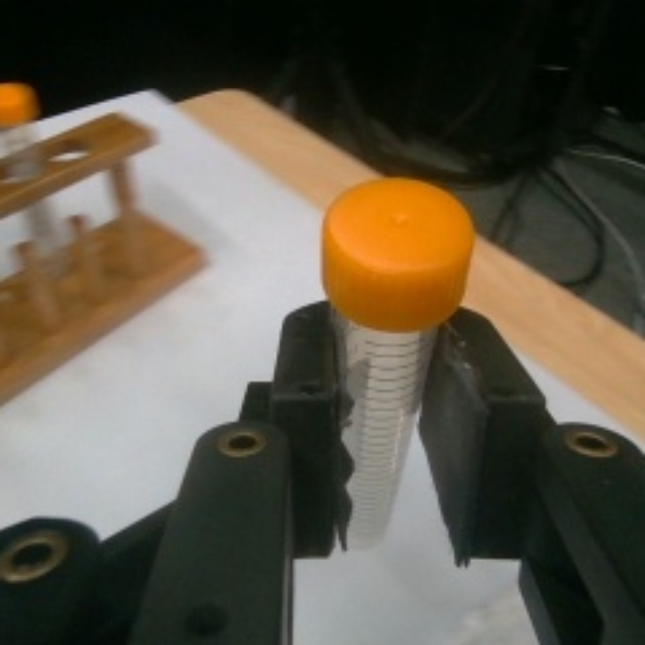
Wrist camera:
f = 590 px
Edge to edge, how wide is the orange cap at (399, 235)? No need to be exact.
16mm
